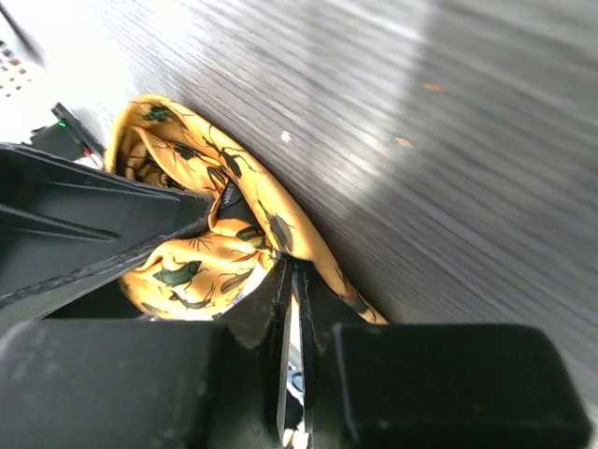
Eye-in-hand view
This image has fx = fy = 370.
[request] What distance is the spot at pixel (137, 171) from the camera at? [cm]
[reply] Approx. 16.3 centimetres.
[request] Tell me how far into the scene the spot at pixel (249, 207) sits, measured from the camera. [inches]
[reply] Approx. 5.3 inches.
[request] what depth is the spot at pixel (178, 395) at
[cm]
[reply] Approx. 3.3 centimetres.
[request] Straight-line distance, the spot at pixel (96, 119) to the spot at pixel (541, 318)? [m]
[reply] Approx. 0.390 metres.
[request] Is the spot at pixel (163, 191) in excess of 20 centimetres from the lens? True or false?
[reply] False.
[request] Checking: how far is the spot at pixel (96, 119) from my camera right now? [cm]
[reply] Approx. 35.0 centimetres.
